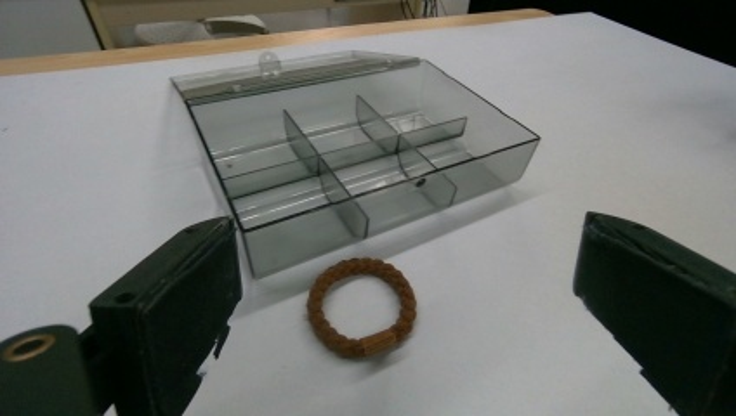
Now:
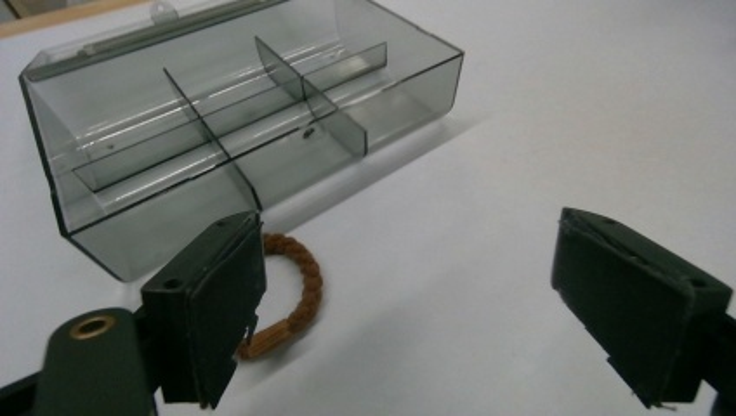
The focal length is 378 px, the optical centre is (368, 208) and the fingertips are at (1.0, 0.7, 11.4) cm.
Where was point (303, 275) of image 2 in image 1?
[400, 296]
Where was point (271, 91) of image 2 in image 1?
[370, 142]
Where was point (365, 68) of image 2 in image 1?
[446, 135]
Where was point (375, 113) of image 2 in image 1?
[461, 176]
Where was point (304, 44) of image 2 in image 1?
[387, 107]
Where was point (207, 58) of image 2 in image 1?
[314, 106]
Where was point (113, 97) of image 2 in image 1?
[239, 126]
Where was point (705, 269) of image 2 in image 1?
out of view
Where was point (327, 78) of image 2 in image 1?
[417, 139]
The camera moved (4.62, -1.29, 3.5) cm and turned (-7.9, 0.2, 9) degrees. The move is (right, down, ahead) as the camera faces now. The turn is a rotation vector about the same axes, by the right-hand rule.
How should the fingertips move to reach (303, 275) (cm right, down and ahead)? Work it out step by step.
Match in image 1: (400, 296)
Lens distortion: small
Without the rotation = (400, 296) rotated by (7.9, -0.2, -9) degrees = (407, 237)
Disparity in x = 407 - 303 = 104 px
Pixels from centre = 407 - 368 = 39 px
Depth = (focal length · move right - pixels from centre · move ahead) / disparity = (378 · 4.62 - 39 · 3.5) / 104 = (1746.36 - 136.5) / 104 = 1609.86 / 104 = 15.5 cm
Right of the camera = (x - centre x) · depth / focal length = (303 - 368) · 15.5 / 378 = -2.7 cm
Down from the camera = (y - centre y) · depth / focal length = (275 - 208) · 15.5 / 378 = 2.7 cm
Offset = (right, down, depth) - fingertips = (-2.7, 2.7, 15.5) - (1.0, 0.7, 11.4) = (-3.7, 2.0, 4.1) cm
Would the fingertips close on that exact spot? no
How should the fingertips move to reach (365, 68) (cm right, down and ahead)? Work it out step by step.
Match in image 1: (446, 135)
Lens distortion: small
Without the rotation = (446, 135) rotated by (7.9, -0.2, -9) degrees = (431, 68)
Disparity in x = 431 - 365 = 66 px
Pixels from centre = 431 - 368 = 63 px
Depth = (focal length · move right - pixels from centre · move ahead) / disparity = (378 · 4.62 - 63 · 3.5) / 66 = (1746.36 - 220.5) / 66 = 1525.86 / 66 = 23.1 cm
Right of the camera = (x - centre x) · depth / focal length = (365 - 368) · 23.1 / 378 = -0.2 cm
Down from the camera = (y - centre y) · depth / focal length = (68 - 208) · 23.1 / 378 = -8.6 cm
Offset = (right, down, depth) - fingertips = (-0.2, -8.6, 23.1) - (1.0, 0.7, 11.4) = (-1.2, -9.3, 11.7) cm
Would the fingertips close on that exact spot? no
